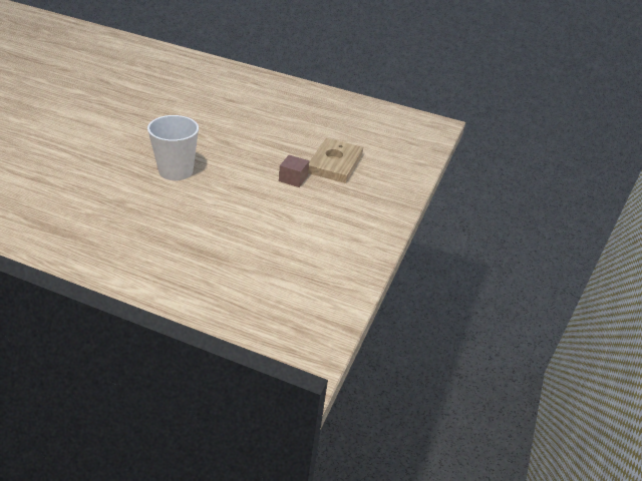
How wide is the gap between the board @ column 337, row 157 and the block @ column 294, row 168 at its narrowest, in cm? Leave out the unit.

0.8

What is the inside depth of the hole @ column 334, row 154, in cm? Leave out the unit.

1.5

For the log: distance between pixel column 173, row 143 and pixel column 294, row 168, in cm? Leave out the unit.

19.4

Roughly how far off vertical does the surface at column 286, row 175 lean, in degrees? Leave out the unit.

0

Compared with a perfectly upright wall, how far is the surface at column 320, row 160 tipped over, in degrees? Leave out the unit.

89

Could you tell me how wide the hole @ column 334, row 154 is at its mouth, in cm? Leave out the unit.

3.1

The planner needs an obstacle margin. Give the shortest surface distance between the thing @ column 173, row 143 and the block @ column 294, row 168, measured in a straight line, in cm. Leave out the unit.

13.6

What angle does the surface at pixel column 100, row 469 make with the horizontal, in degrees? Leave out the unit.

90

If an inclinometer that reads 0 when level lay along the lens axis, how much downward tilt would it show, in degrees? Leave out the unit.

39

